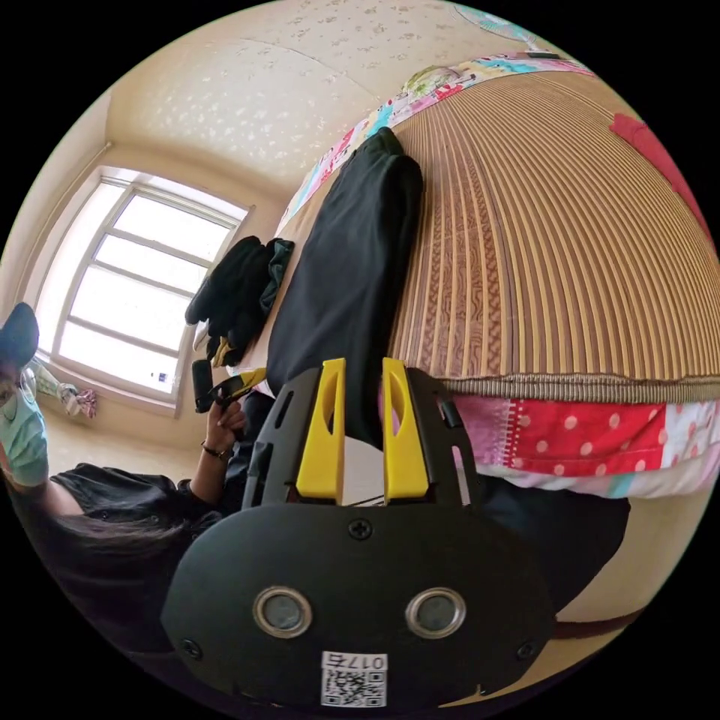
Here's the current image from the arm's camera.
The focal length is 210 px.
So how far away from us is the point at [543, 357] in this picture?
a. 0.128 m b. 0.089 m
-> b. 0.089 m
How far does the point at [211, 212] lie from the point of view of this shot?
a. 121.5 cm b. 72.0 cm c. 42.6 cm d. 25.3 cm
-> a. 121.5 cm
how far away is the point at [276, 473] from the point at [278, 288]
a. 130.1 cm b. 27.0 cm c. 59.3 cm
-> c. 59.3 cm
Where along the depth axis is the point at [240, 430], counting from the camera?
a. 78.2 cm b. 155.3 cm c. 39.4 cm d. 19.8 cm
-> c. 39.4 cm
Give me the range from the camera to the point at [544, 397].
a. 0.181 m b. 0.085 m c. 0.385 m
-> b. 0.085 m
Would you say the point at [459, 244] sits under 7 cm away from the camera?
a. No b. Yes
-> a. No
